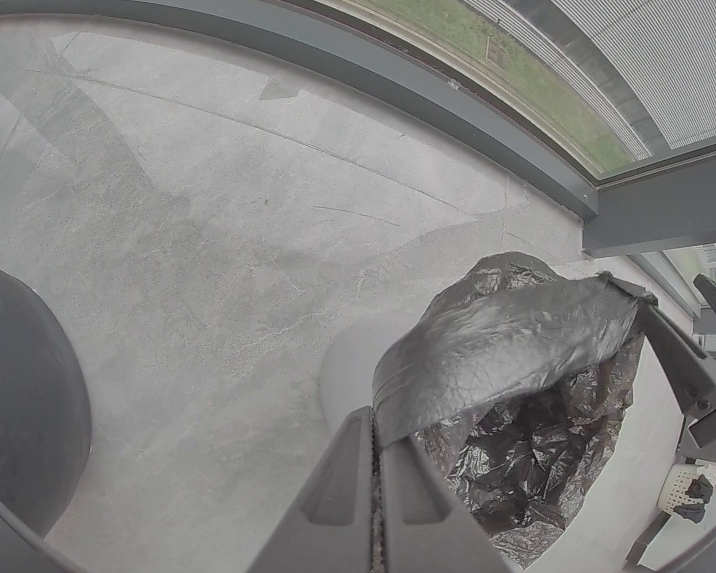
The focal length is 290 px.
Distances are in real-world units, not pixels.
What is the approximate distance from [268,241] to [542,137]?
53.2 cm

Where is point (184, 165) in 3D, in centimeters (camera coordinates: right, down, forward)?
(-21.4, -14.3, 30.1)

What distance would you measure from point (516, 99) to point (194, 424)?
0.678 meters

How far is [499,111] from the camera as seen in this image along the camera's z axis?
41.5 centimetres

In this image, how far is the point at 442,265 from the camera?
1.356ft

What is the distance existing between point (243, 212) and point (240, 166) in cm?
6.0

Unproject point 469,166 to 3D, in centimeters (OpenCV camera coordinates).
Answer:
(18.9, -20.2, 43.8)

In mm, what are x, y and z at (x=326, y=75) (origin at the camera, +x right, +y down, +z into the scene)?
(-50, -310, 358)

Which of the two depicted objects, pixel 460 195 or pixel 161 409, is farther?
pixel 460 195

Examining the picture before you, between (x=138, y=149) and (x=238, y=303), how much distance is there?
234 millimetres

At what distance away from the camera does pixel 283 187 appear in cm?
34.1

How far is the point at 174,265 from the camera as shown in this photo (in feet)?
0.978

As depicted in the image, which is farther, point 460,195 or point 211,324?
point 460,195

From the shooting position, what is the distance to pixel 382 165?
38.6 centimetres

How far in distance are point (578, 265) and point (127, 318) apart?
80.8cm

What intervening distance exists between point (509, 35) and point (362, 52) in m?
0.216

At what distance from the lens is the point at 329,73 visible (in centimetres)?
35.2

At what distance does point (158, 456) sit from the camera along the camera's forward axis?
28.0cm

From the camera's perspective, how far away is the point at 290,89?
34.2 cm

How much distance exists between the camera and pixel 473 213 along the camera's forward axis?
43.7cm
